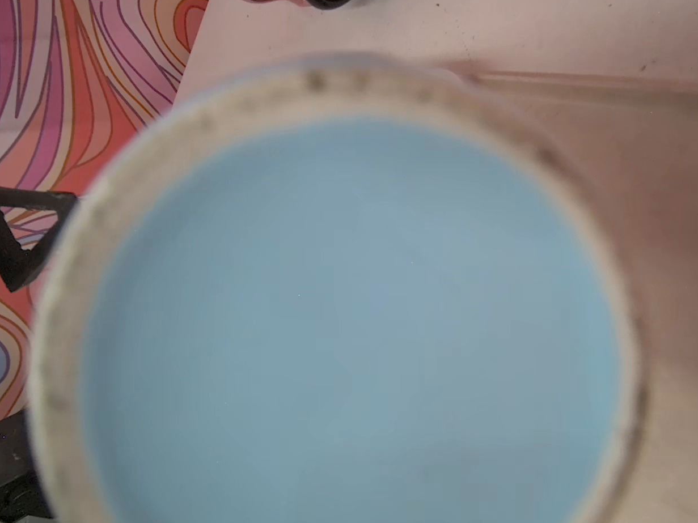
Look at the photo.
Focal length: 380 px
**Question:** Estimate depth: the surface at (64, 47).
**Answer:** ~551 mm

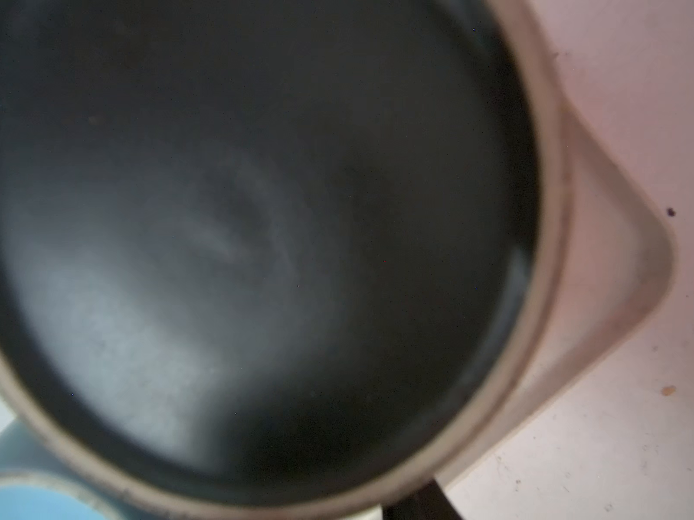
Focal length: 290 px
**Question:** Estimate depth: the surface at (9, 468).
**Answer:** ~58 mm

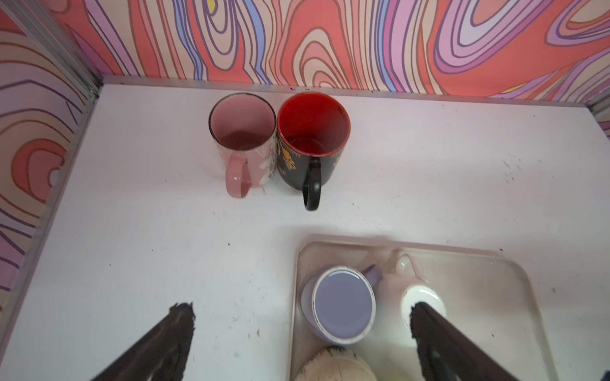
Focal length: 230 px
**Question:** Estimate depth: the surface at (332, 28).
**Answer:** ~411 mm

